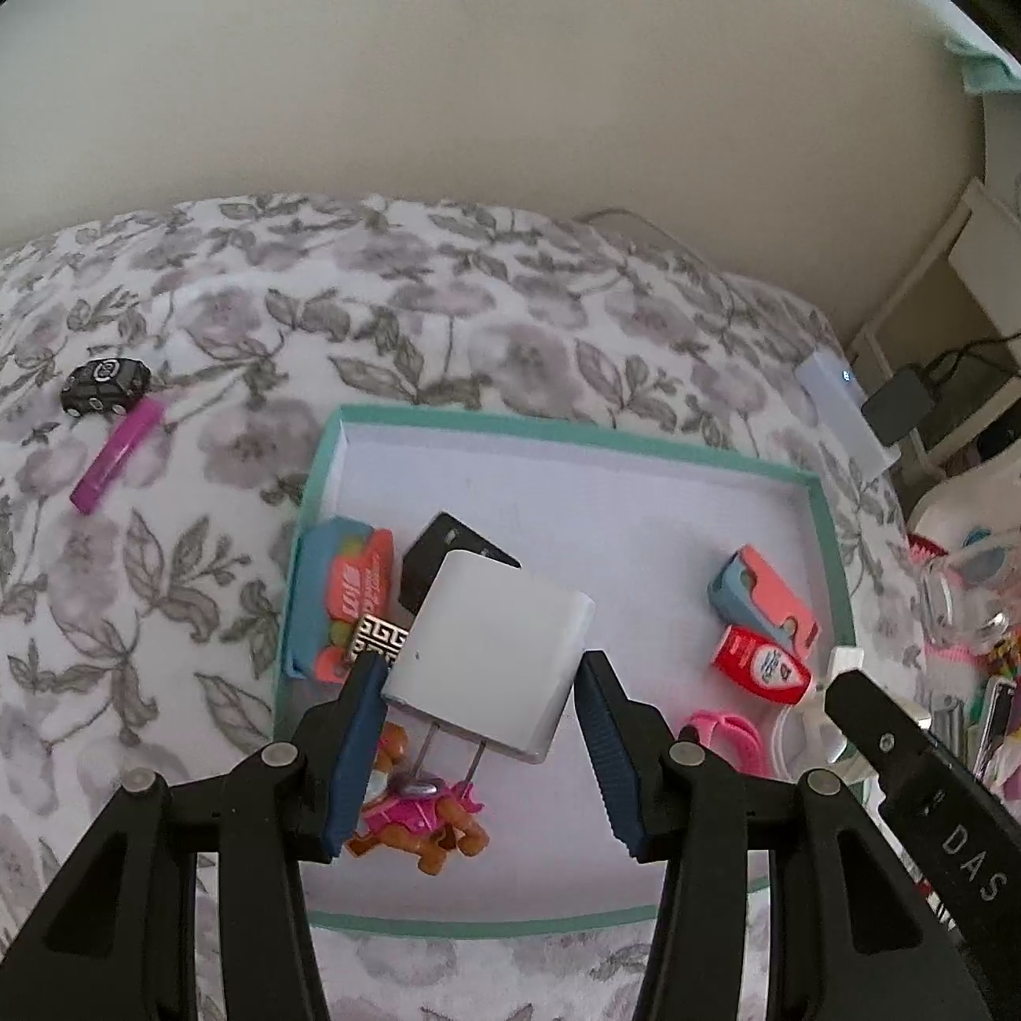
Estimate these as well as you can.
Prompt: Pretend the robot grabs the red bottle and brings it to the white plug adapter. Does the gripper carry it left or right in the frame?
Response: left

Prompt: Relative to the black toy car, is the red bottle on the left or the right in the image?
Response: right

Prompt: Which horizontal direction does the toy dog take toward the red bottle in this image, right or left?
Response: right

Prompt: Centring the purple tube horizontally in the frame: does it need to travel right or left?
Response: right

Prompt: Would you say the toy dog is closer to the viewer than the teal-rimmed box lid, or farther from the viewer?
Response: closer

